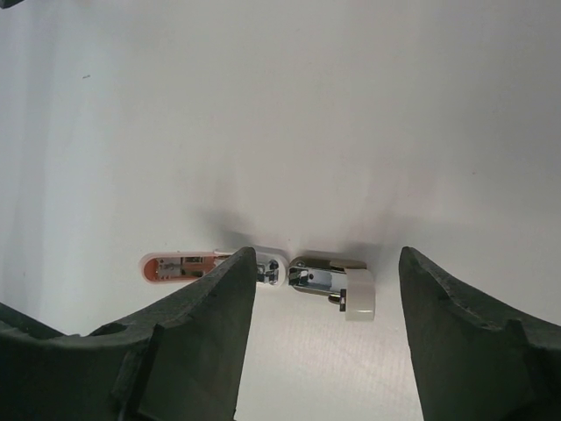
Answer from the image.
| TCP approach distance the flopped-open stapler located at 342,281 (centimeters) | 4.2 |
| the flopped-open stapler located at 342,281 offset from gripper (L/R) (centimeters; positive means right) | 0.9 |
